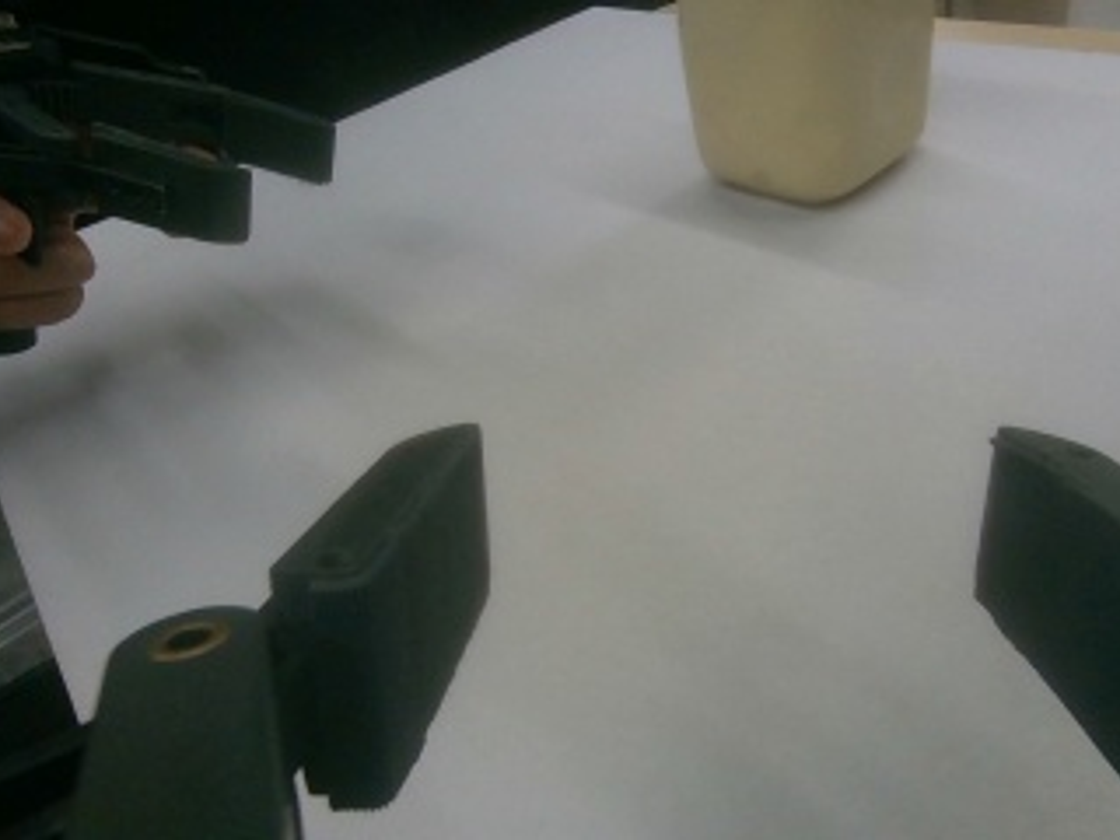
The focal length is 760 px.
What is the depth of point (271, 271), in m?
0.367
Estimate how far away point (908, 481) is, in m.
0.206
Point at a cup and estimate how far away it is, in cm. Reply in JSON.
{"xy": [806, 92], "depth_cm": 28.5}
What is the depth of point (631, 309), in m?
0.291
